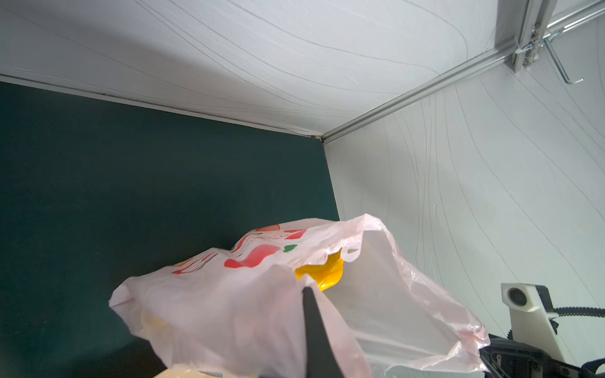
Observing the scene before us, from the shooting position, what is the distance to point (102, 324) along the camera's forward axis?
299 mm

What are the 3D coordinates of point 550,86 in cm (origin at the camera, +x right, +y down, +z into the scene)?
(58.6, -21.5, 49.2)

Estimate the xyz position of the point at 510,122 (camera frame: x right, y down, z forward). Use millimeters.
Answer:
(535, -149, 535)

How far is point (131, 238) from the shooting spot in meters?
0.343

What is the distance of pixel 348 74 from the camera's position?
1.489 ft

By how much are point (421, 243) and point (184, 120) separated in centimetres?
72.7

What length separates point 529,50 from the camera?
0.457m

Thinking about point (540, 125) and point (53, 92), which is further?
point (540, 125)

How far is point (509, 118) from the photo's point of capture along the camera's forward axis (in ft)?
1.761

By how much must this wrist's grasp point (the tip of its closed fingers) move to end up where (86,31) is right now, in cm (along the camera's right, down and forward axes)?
(-23.4, -20.8, 13.5)

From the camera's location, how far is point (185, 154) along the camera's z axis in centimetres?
44.0

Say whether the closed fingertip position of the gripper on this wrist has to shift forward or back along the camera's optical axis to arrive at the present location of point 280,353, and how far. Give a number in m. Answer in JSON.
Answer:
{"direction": "back", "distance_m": 0.034}

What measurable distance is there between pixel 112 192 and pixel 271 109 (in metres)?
0.351

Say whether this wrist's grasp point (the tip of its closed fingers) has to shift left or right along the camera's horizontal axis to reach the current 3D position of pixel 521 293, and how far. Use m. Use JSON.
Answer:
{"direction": "right", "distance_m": 0.310}

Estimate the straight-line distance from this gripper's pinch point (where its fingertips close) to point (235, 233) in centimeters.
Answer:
40.7

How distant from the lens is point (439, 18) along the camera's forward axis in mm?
355

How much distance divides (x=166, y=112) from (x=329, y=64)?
33.4 cm

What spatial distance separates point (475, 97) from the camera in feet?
1.893

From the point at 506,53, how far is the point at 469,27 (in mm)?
199

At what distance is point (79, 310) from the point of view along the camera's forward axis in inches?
11.30

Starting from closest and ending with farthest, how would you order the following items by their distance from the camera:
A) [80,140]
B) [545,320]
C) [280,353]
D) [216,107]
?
[280,353] → [545,320] → [80,140] → [216,107]

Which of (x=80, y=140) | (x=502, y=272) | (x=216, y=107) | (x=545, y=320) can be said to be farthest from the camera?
(x=502, y=272)

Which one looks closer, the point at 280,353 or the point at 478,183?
the point at 280,353

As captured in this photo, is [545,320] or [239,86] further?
[239,86]

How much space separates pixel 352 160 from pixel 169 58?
63.7 centimetres

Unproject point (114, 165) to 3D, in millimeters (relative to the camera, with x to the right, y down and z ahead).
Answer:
(-312, -31, 355)

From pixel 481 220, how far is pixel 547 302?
334 millimetres
